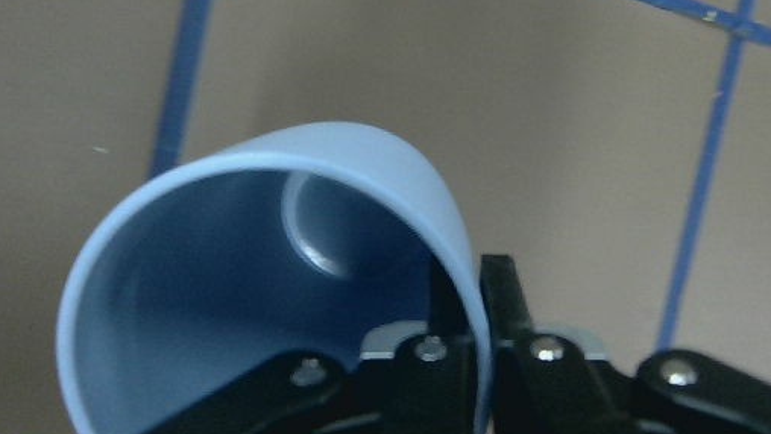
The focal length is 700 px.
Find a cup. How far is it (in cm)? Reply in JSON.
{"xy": [295, 239], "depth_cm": 22.8}
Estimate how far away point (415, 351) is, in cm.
11.0
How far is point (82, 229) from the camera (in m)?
0.247
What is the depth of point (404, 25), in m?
0.284
